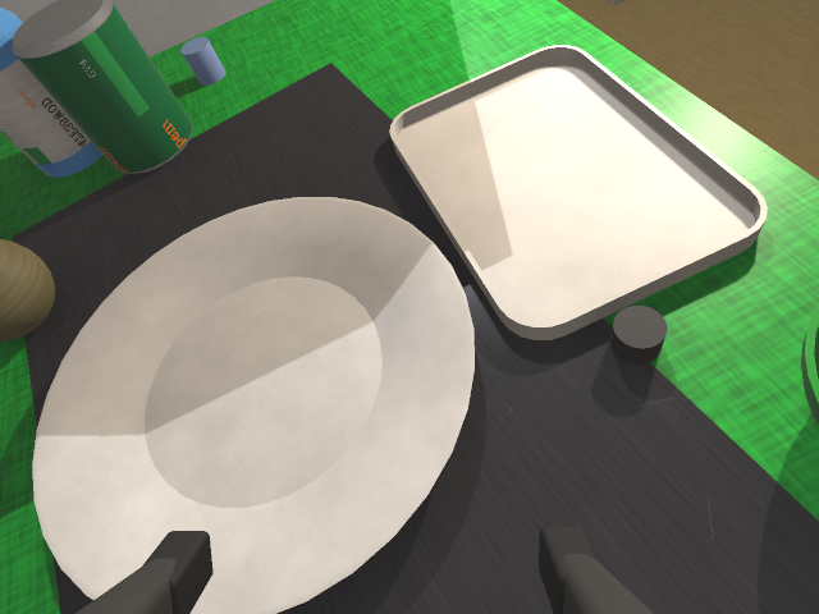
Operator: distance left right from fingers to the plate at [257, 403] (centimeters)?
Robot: Maybe 7.8 centimeters to the left.
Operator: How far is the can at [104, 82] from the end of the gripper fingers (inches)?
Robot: Close to 15.6 inches.
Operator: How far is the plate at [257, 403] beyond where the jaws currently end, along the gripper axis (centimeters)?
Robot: Still 18.0 centimeters.
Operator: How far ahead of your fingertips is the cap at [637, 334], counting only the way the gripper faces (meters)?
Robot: Still 0.151 meters.
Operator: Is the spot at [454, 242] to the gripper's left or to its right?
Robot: I'd say right.
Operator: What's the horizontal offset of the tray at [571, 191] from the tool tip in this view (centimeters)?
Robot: 9.9 centimeters to the right to line up with the tray at [571, 191].
